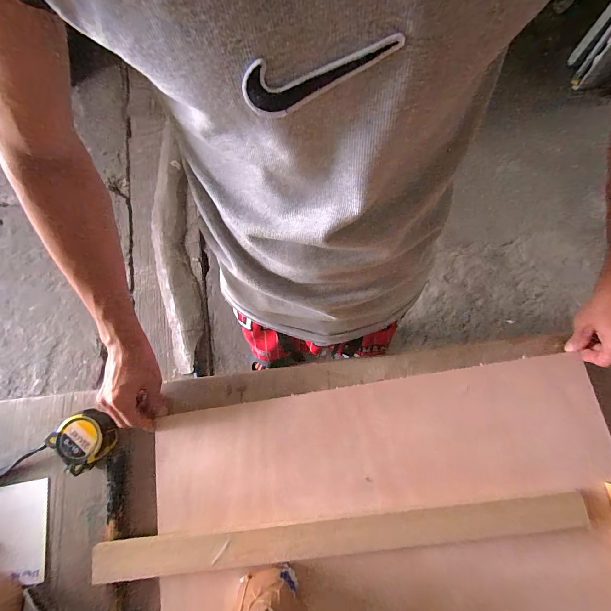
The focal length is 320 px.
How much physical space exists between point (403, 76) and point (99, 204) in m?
0.342

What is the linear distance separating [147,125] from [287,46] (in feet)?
5.791

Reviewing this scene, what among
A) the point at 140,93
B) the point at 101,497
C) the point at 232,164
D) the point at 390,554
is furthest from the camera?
the point at 140,93

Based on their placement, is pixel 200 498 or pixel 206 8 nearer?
pixel 206 8

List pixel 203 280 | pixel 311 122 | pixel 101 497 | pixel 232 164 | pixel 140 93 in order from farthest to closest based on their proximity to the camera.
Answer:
1. pixel 140 93
2. pixel 203 280
3. pixel 101 497
4. pixel 232 164
5. pixel 311 122

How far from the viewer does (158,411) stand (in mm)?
449

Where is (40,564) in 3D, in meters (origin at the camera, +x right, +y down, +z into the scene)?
(-0.343, 0.336, 0.416)

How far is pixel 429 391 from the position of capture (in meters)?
0.454

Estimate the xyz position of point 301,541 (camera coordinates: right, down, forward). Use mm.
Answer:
(-5, 291, 396)

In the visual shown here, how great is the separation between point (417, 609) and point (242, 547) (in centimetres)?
21.8

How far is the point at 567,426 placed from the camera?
433 mm

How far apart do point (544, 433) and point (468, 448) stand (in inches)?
4.21

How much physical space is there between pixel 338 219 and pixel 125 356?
32.7 cm

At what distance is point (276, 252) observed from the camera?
1.023ft

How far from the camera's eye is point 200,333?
4.320 ft

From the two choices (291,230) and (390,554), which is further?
(390,554)

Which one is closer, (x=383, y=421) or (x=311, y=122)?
(x=311, y=122)

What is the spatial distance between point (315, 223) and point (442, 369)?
0.316m

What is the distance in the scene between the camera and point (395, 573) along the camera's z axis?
1.271 feet

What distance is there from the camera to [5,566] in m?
0.394

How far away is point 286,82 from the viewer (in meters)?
0.165

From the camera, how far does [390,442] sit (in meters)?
0.429

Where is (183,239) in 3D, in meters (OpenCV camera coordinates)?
(-0.538, -0.292, 1.423)
